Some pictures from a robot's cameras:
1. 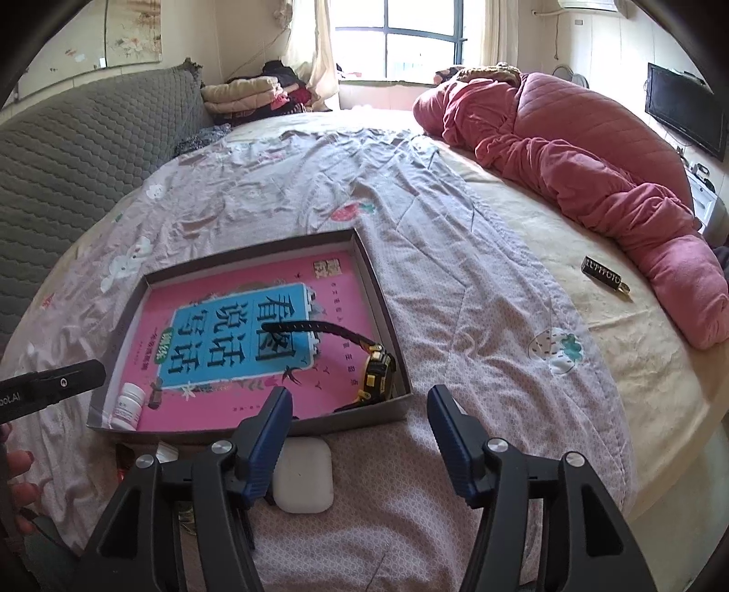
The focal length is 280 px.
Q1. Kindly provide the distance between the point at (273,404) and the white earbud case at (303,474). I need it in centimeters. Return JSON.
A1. {"result_cm": 10.4}

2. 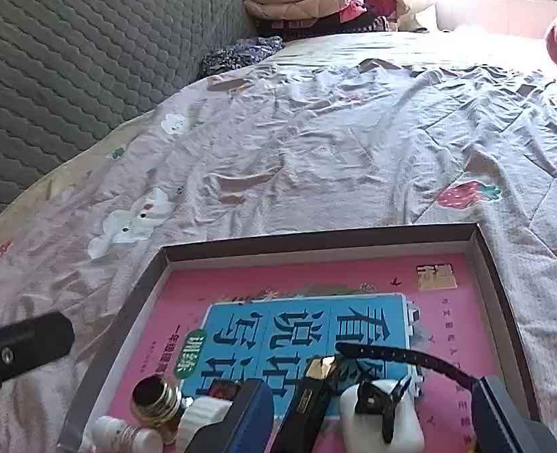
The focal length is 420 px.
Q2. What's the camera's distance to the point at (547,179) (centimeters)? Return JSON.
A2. {"result_cm": 43.7}

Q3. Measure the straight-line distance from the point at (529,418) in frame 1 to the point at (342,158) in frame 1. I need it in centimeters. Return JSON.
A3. {"result_cm": 66.6}

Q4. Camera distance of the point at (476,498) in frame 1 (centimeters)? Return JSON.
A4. {"result_cm": 6.2}

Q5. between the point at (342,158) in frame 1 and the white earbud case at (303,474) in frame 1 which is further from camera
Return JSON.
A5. {"result": "point at (342,158) in frame 1"}

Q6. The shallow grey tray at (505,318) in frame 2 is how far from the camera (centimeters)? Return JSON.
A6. {"result_cm": 24.4}

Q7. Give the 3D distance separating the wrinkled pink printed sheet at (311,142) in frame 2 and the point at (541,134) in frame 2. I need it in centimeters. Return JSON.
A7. {"result_cm": 36.1}

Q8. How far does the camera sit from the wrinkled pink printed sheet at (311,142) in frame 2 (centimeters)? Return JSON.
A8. {"result_cm": 62.5}

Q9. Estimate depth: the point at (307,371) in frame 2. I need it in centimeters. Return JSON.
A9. {"result_cm": 24.9}

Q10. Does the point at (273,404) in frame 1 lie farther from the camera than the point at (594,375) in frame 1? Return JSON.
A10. {"result": false}

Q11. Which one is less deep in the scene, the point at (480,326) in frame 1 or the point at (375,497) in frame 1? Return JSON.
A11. {"result": "point at (375,497) in frame 1"}

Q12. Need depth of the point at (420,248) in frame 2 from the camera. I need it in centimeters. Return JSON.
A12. {"result_cm": 35.1}

